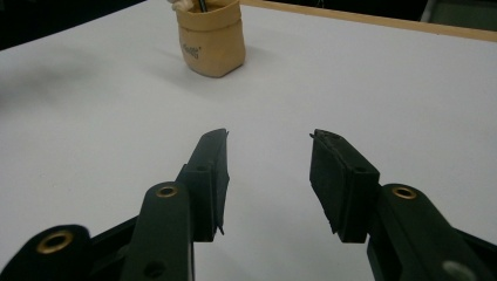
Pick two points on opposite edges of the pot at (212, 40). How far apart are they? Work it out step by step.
Physical span ~ 7.5 cm
Opposite edges: (180, 41), (243, 34)
Apparent span = sqrt((243 - 180)**2 + (41 - 34)**2) = 63 px
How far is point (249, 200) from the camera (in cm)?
18.4
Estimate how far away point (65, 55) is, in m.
0.417
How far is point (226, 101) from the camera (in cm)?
27.6
